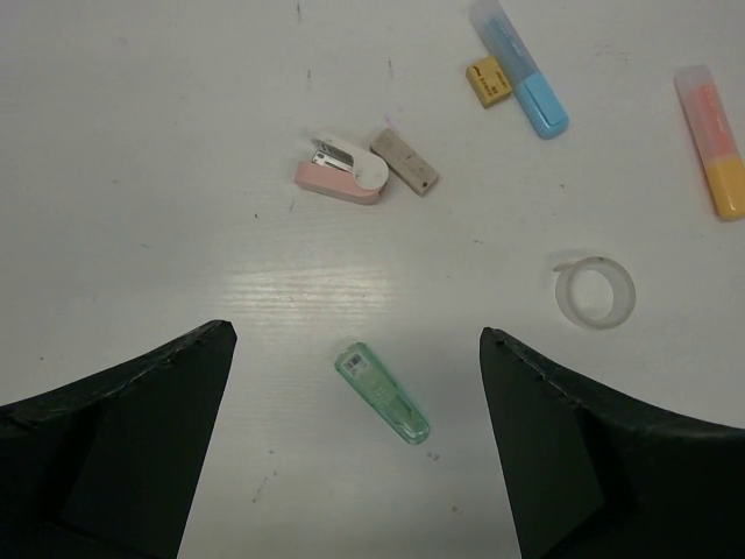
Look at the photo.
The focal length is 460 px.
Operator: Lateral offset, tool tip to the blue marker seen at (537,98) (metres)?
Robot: right: 0.125 m
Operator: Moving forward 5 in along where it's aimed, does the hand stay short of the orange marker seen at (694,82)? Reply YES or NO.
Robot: YES
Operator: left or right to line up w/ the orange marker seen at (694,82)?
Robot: right
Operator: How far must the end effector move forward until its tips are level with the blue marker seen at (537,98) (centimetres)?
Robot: 23.7 cm
